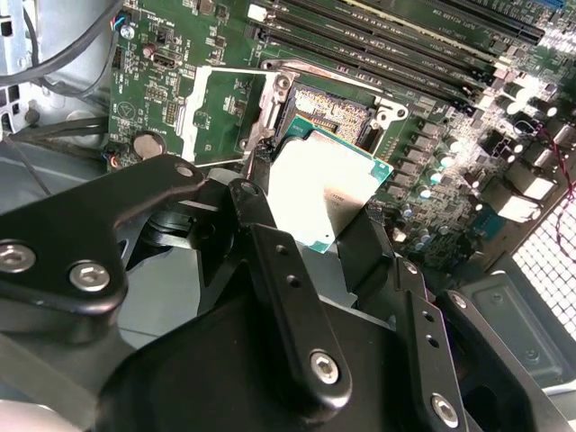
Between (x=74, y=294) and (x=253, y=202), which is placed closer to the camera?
(x=74, y=294)

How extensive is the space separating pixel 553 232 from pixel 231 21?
25.0cm

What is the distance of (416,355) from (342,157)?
82 mm

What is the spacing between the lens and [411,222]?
29.0 cm

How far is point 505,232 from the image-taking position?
0.897 ft

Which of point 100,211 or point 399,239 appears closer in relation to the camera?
point 100,211

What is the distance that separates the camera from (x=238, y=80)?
23.2cm

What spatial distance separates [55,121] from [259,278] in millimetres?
265

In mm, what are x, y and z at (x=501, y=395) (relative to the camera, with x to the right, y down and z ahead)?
(53, 45, 87)

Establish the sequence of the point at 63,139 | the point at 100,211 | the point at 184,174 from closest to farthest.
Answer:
the point at 100,211
the point at 184,174
the point at 63,139

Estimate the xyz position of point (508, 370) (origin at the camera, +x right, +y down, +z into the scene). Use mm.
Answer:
(56, 40, 89)

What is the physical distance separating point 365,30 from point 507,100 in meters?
0.107

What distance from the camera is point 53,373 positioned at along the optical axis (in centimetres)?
5.7

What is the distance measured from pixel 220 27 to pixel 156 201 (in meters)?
0.164

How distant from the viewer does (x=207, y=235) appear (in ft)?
0.373

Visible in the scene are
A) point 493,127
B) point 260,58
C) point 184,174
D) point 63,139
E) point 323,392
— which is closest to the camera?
point 323,392

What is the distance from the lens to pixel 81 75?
0.806 feet

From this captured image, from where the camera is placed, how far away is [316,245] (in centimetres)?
15.9

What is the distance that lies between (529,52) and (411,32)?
0.076 metres

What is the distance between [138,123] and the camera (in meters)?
0.250

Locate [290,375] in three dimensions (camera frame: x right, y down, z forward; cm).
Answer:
(0.1, 2.8, 6.0)

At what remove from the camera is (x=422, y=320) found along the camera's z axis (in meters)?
0.090

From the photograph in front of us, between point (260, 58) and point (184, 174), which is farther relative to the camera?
point (260, 58)
